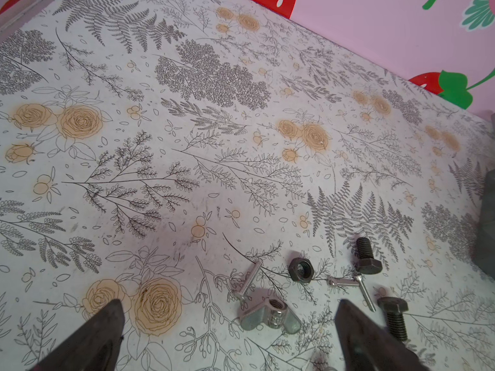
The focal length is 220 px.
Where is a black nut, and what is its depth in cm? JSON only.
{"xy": [299, 269], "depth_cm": 21.4}
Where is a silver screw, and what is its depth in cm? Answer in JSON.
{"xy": [249, 278], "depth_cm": 20.0}
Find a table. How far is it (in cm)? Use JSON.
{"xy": [165, 152], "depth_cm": 23.1}
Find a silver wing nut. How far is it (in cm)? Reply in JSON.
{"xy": [268, 315], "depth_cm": 18.1}
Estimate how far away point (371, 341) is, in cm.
7.1
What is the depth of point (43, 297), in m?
0.160
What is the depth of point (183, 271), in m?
0.191
